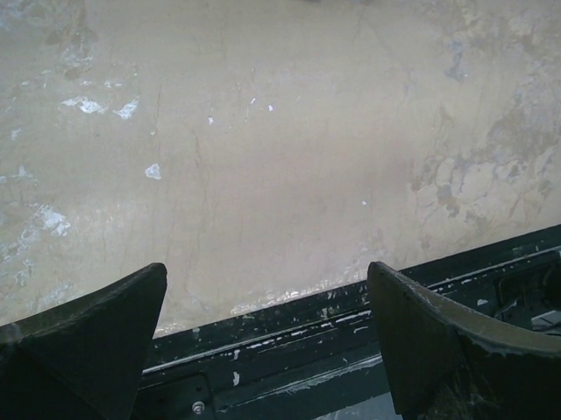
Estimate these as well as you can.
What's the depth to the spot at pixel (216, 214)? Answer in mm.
Roughly 388 mm.
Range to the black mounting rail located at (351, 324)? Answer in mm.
430 mm, roughly.
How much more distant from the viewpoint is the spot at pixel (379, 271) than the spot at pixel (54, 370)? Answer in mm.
Close to 56 mm.
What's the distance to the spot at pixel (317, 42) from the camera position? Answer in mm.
Close to 416 mm.
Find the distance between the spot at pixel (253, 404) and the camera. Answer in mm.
The spot at pixel (253, 404) sits about 393 mm away.
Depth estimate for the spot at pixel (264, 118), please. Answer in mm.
That's 400 mm.
